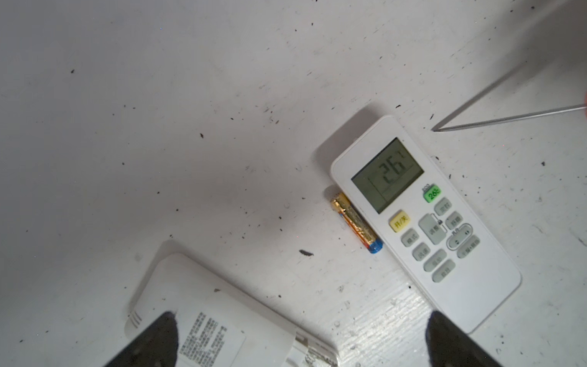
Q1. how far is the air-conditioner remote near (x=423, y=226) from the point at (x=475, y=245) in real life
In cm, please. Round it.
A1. approximately 3cm

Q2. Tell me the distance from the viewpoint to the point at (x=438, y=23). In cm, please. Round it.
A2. approximately 17cm

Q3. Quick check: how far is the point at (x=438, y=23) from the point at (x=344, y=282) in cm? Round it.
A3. approximately 18cm

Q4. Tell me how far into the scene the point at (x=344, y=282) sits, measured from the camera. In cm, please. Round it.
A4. approximately 17cm

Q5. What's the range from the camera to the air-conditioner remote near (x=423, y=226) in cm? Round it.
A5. approximately 16cm

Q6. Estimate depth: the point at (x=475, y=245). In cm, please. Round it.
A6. approximately 16cm

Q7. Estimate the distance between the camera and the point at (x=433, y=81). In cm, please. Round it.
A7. approximately 17cm

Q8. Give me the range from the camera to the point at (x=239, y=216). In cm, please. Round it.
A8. approximately 17cm

